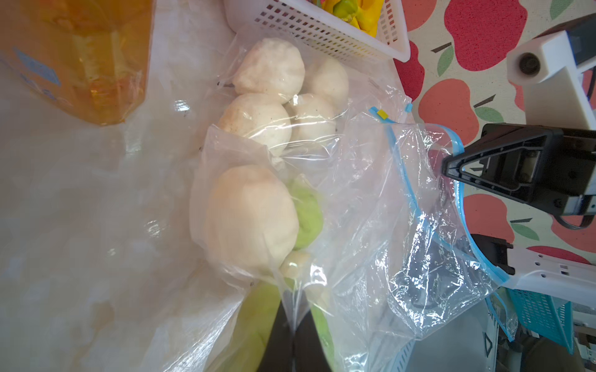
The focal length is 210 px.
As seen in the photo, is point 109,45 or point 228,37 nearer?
point 109,45

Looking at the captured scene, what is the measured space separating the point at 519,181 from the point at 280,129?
0.745 feet

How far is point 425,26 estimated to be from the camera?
569 millimetres

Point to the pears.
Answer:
(309, 217)

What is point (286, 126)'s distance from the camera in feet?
0.757

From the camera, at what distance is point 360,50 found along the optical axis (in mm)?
316

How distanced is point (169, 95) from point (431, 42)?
2.225 feet

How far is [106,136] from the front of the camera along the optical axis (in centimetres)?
18.6

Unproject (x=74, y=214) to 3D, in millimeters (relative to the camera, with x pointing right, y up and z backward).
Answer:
(-176, -24, -167)

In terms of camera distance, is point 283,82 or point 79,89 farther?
point 283,82

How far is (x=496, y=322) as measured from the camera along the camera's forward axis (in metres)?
0.752

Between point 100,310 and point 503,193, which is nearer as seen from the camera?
point 100,310

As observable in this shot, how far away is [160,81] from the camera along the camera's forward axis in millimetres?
218

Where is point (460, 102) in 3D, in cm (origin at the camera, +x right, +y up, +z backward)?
(46.5, 20.8, -58.2)

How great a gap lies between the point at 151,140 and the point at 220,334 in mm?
197

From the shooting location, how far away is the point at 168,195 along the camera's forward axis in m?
0.207

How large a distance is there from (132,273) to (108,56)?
0.160m

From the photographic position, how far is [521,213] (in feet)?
1.946
